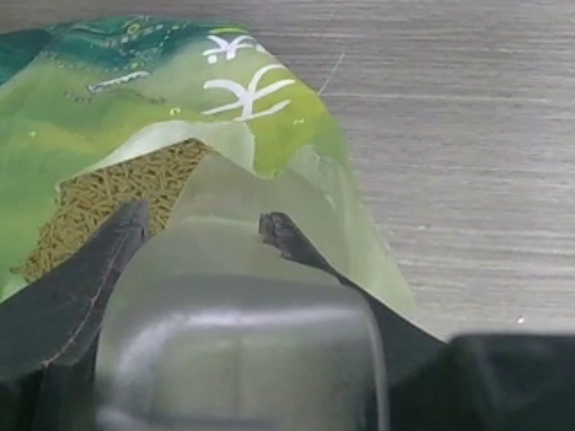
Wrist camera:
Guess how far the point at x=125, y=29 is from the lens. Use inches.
approximately 10.4 in
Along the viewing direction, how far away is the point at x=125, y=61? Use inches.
approximately 9.5 in
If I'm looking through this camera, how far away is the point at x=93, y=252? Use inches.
approximately 4.4 in
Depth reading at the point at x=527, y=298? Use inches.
approximately 15.6 in
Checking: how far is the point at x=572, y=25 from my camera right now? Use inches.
approximately 14.9 in
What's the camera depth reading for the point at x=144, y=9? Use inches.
approximately 14.9 in
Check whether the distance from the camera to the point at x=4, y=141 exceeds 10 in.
no
